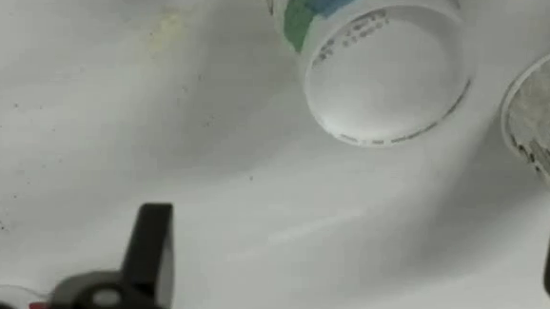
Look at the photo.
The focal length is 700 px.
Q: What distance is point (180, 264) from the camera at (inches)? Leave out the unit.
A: 17.9
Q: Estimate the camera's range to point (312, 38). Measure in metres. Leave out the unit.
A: 0.240
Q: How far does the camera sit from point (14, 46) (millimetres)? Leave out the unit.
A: 345
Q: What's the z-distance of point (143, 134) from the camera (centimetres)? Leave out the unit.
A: 38.6
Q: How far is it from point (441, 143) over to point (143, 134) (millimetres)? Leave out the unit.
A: 171
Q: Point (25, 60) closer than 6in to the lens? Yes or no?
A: No
